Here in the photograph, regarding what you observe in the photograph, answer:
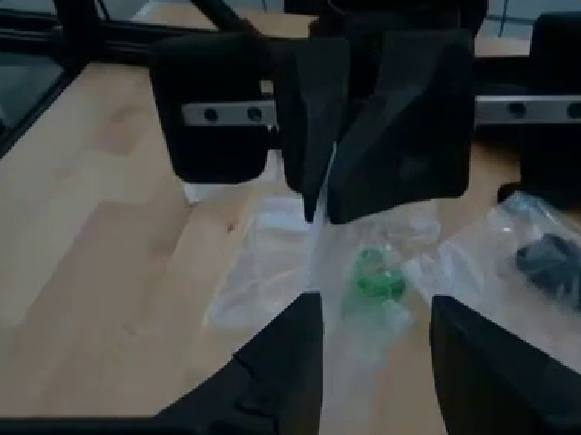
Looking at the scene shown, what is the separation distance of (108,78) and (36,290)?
11.92 inches

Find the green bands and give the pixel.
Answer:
(374, 276)

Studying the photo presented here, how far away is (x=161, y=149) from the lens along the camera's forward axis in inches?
19.94

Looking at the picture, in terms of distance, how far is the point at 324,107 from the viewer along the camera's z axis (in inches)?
6.25

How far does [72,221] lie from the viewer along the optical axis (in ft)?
1.434

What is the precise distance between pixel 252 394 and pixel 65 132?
0.525 meters

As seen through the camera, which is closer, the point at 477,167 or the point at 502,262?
the point at 502,262

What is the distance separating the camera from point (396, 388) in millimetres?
328

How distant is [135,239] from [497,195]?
325 millimetres

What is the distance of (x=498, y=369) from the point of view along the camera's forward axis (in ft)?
0.221

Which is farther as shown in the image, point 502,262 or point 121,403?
point 502,262

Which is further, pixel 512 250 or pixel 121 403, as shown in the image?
pixel 512 250

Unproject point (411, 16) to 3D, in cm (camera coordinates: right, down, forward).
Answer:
(4.9, -8.0, 19.8)

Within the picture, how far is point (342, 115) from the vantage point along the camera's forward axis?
15.5 centimetres

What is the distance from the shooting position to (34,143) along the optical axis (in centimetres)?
51.4

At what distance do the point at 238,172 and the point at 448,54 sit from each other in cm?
10.9

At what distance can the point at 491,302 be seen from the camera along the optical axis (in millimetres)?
371

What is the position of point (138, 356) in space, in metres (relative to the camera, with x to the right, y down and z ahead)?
(-0.103, 0.096, 0.348)
